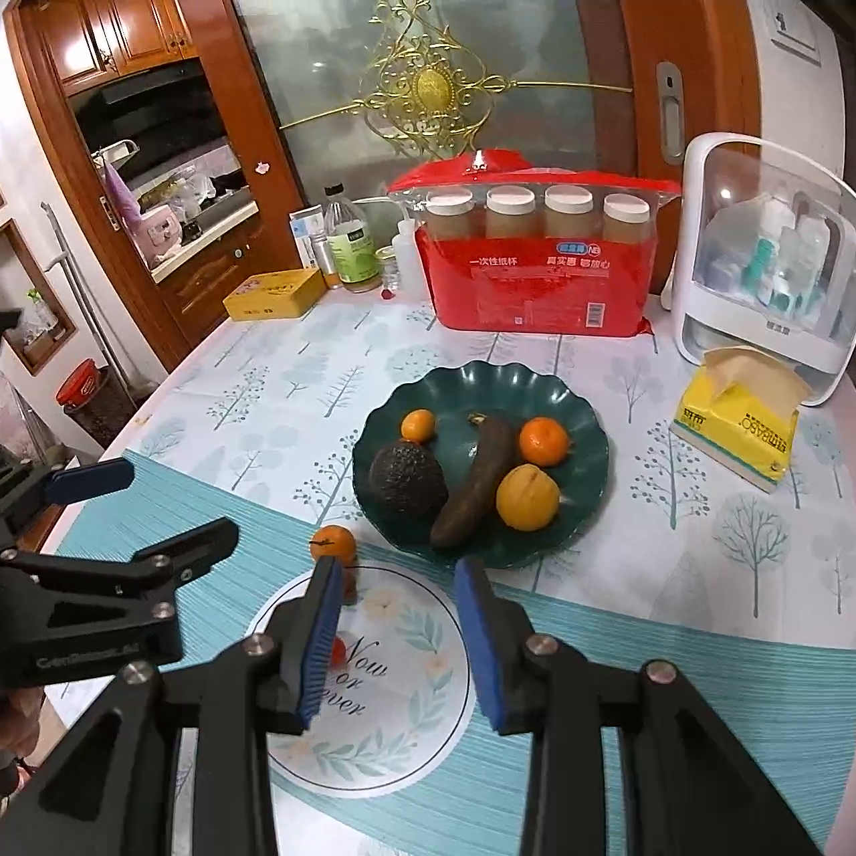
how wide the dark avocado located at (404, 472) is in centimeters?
6.7 centimeters

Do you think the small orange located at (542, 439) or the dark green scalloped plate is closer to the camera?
The small orange

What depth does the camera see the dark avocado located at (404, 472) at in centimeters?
33.4 centimeters

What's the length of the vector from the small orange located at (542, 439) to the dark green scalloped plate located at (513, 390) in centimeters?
9.7 centimeters

